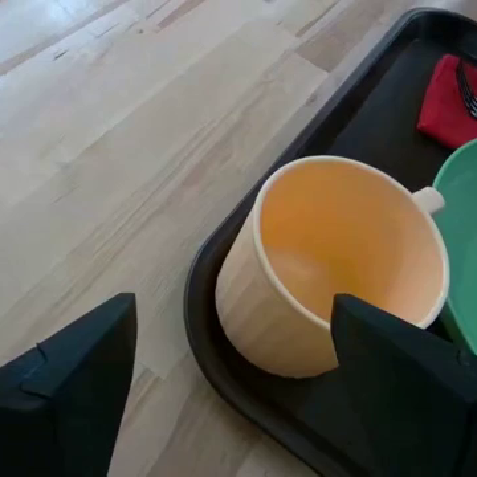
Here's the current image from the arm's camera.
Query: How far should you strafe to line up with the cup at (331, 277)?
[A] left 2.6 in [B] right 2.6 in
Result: [B]
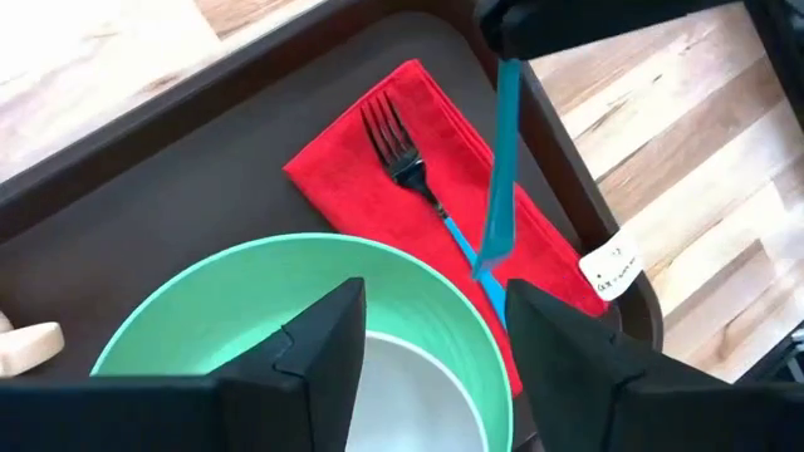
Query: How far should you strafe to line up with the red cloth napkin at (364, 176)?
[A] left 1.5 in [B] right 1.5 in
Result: [A]
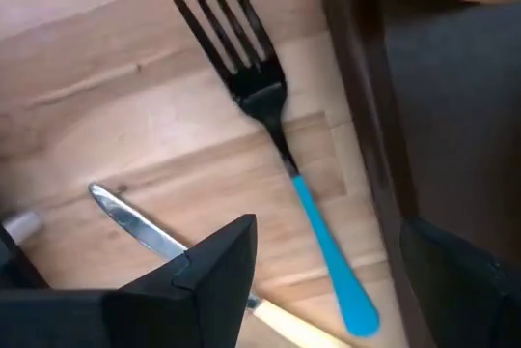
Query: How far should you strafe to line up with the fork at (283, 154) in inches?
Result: Left 0.8 in
